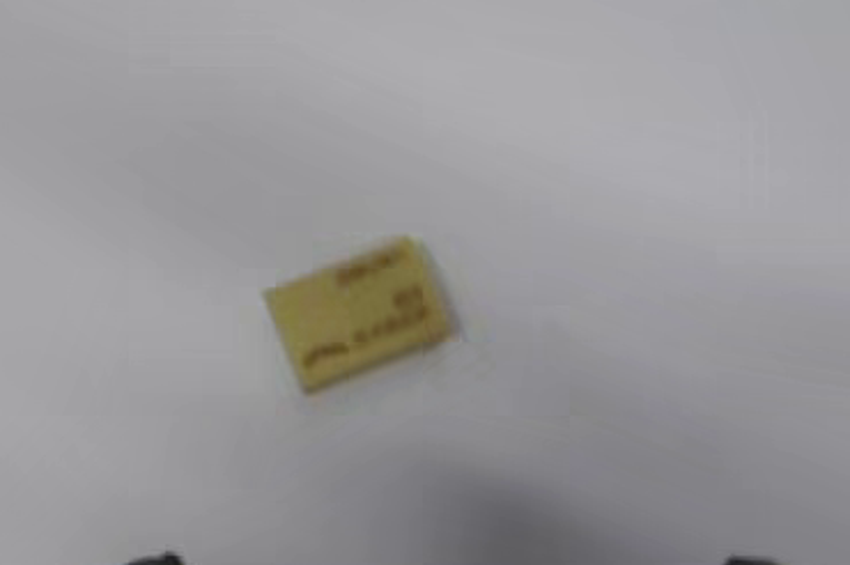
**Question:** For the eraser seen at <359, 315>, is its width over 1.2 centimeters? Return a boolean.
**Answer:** true

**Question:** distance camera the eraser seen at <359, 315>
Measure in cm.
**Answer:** The eraser seen at <359, 315> sits 22.2 centimeters from the camera.

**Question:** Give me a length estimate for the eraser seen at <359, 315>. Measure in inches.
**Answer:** The true length of the eraser seen at <359, 315>, not its pixel size, is 1.3 inches.

